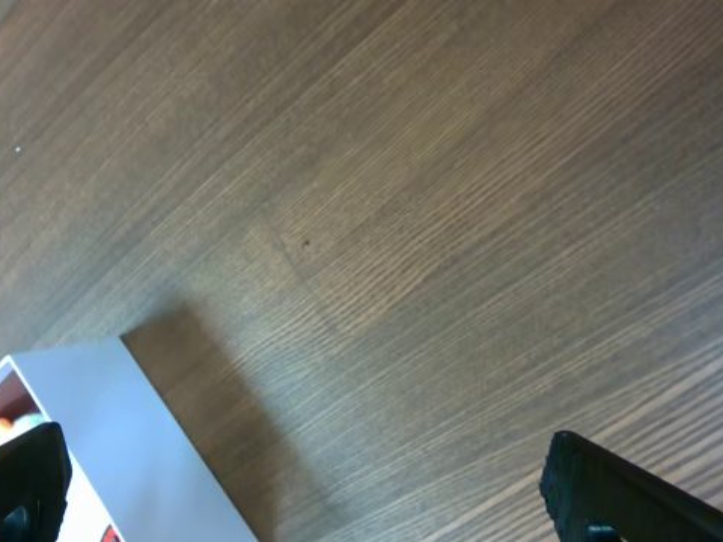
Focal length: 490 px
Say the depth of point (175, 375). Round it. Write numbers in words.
Thirteen inches.
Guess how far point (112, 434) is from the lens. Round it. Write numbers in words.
Eleven inches.
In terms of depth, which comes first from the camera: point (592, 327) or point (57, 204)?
Point (592, 327).
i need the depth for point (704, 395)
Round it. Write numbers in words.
Ten inches.
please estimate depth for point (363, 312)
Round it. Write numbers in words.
Twelve inches.
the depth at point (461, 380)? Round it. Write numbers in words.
Eleven inches.
